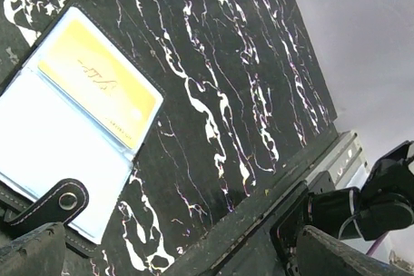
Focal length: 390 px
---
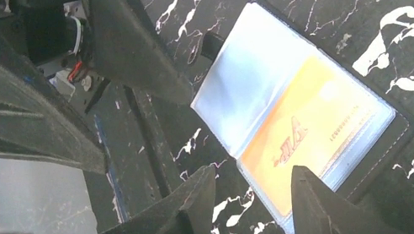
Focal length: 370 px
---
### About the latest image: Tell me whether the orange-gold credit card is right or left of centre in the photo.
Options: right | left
right

